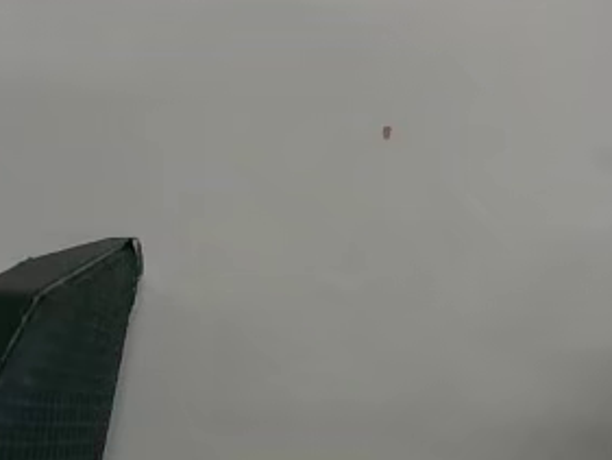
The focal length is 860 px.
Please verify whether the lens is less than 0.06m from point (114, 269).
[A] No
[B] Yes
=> A
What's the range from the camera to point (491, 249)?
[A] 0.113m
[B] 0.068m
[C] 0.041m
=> A
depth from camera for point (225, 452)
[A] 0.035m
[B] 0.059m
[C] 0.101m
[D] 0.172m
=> C
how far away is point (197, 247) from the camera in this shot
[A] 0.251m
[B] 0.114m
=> B
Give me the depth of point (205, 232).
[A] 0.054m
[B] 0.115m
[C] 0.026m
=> B
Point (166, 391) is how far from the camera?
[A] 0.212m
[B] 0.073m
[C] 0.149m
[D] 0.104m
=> D
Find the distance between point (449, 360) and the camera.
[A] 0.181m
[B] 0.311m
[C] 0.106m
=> C
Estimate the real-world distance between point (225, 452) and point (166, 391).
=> 0.010m
